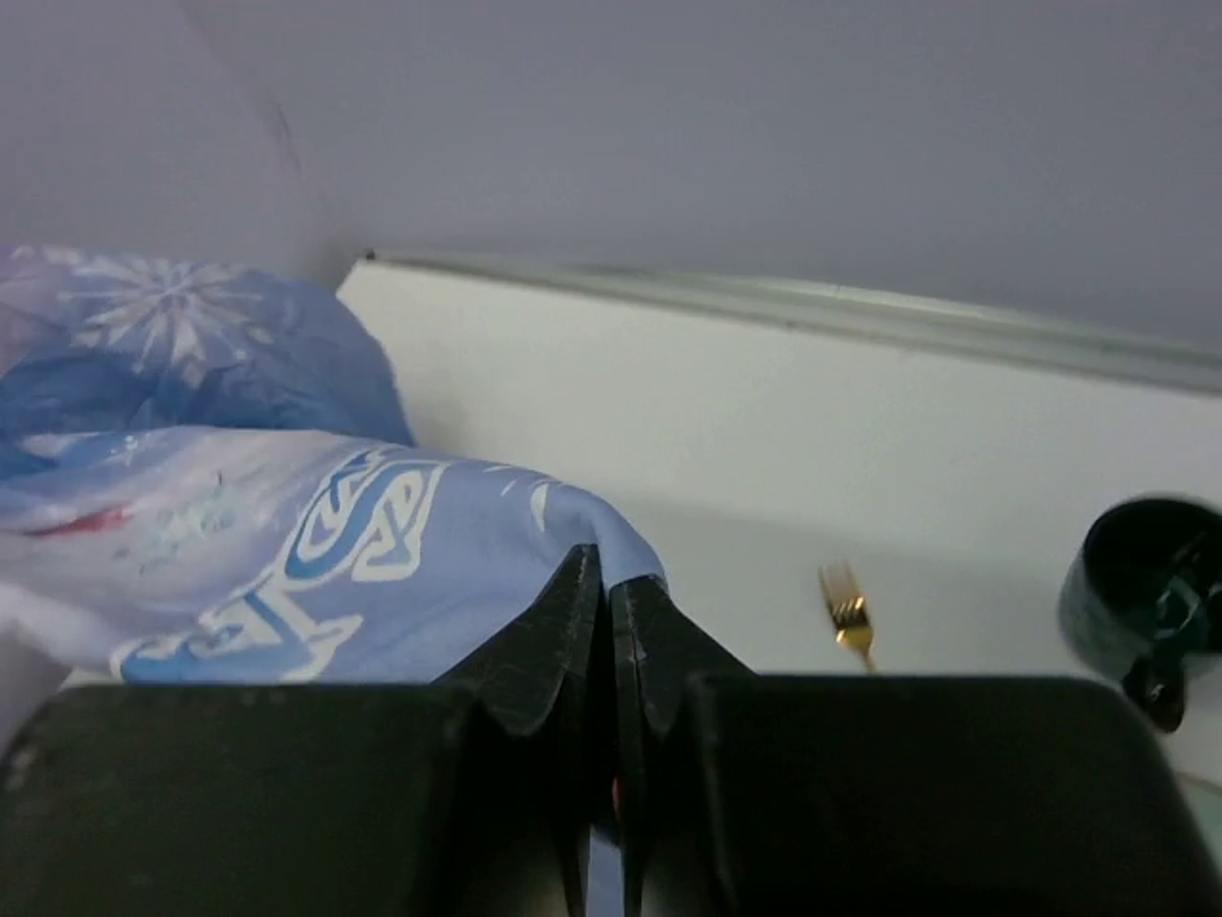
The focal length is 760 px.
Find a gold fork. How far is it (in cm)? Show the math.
Pixel: (846, 612)
Opposite edges: (834, 564), (861, 659)
Apparent size = √((861 - 834)² + (659 - 564)²) = 99 px
True size ≈ 6.7 cm
Distance = focal length · true size / apparent size = 760 · 6.7 / 99 = 51.4 cm
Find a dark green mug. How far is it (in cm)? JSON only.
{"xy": [1146, 583], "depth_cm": 44.0}
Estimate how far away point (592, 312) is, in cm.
71.7
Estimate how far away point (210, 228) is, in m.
0.741
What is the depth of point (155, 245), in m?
0.696
